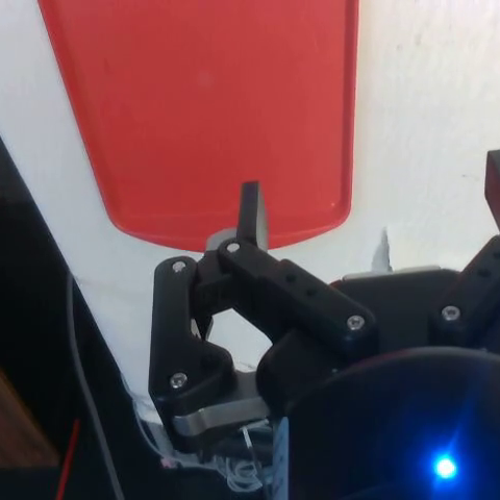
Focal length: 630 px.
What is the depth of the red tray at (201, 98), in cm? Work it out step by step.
True size ≈ 25.8 cm
Opposite edges: (78, 125), (352, 125)
Size in the image = 352 - 78 = 274 px
Depth = focal length × true size / size in the image = 630 × 25.8 / 274 = 59.3 cm
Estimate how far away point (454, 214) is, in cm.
69.3
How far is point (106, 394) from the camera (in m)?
1.276
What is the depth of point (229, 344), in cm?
86.1
